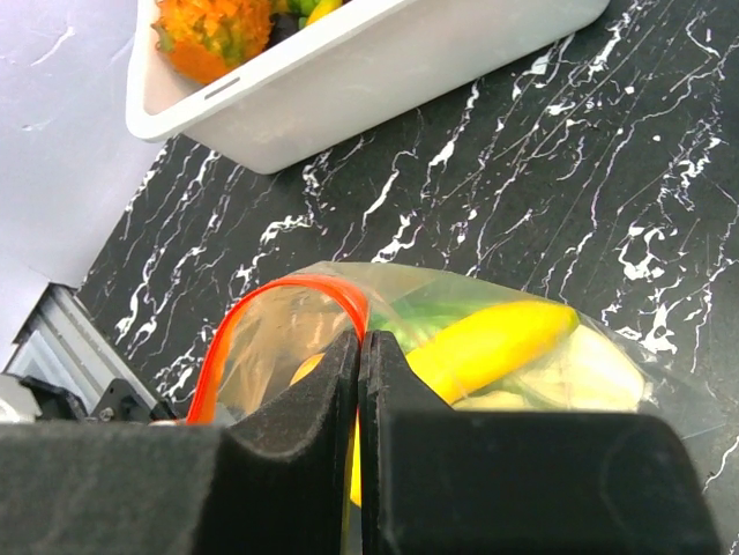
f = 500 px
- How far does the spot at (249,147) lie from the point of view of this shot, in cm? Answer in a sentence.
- From where the picture was taken, the spot at (249,147) is about 47.7 cm away.
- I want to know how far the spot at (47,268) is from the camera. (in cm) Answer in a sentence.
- Measured from the camera, the spot at (47,268) is 66.7 cm away.
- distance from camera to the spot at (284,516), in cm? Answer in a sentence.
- From where the picture was taken, the spot at (284,516) is about 5.4 cm away.
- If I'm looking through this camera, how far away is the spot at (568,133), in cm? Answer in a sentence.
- In this image, the depth of the spot at (568,133) is roughly 39.4 cm.
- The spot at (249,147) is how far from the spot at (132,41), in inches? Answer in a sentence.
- The spot at (249,147) lies at a distance from the spot at (132,41) of about 10.7 in.
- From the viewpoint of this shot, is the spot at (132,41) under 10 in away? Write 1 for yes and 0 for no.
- 0
